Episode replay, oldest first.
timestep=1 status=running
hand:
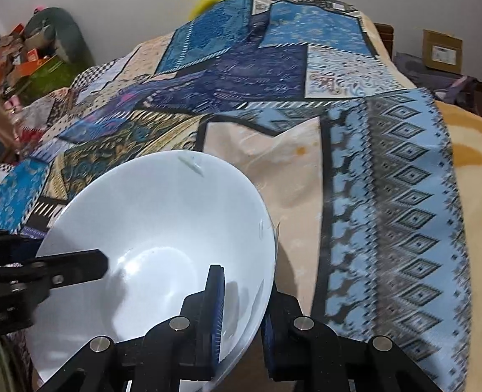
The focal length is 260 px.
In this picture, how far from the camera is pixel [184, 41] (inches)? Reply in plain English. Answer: I'd estimate 22.4 inches.
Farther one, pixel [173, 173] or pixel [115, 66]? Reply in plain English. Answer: pixel [115, 66]
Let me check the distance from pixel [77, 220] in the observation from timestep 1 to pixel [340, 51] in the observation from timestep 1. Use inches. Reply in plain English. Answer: Straight line: 16.0 inches.
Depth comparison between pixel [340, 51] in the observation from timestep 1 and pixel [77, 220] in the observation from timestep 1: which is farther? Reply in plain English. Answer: Pixel [340, 51] in the observation from timestep 1 is farther.
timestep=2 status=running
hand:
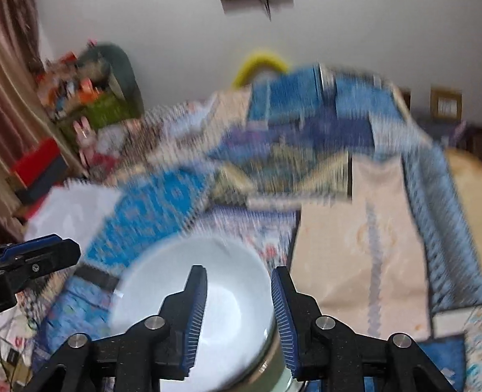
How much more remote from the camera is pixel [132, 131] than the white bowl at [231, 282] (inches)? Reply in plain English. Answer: Just about 33.3 inches.
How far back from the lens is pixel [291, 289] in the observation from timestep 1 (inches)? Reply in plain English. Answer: Approximately 5.1 inches.
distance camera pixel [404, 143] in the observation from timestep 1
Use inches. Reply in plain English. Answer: Pixel [404, 143] in the observation from timestep 1 sits about 5.3 inches away.
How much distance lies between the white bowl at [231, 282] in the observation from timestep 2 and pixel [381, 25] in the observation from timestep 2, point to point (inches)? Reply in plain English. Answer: I get 64.8 inches.
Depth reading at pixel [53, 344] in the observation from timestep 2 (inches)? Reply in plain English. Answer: 10.4 inches or so.
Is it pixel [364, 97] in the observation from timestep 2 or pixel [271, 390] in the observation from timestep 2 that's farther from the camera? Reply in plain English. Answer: Pixel [364, 97] in the observation from timestep 2 is the more distant one.
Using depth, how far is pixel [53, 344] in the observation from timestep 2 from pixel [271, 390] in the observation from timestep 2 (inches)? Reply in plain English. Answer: Close to 13.0 inches.
